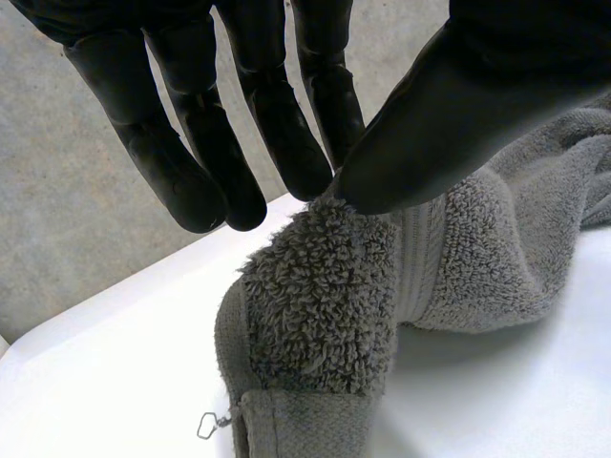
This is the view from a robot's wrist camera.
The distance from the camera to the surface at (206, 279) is 54.6 centimetres.
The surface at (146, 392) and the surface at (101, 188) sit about 43.3 centimetres from each other.
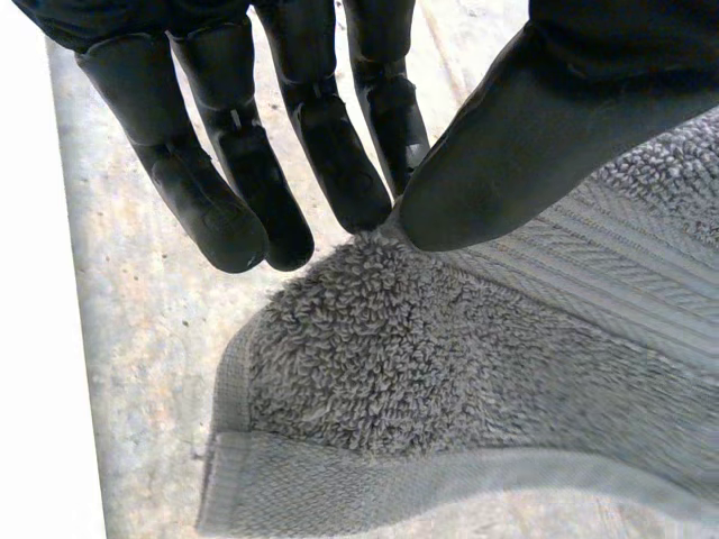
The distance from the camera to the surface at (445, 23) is 67.8 centimetres.
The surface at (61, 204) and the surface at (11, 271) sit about 11.9 centimetres from each other.
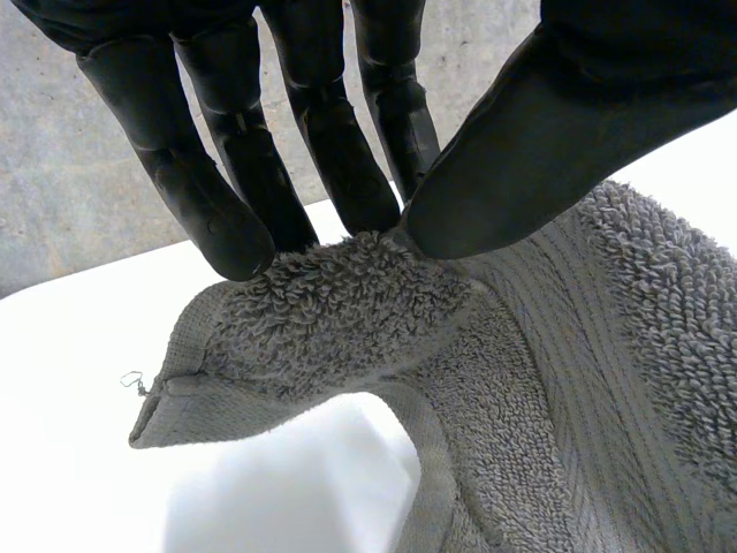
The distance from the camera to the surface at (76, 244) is 57.8 centimetres.
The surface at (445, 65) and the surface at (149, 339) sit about 54.5 centimetres from each other.
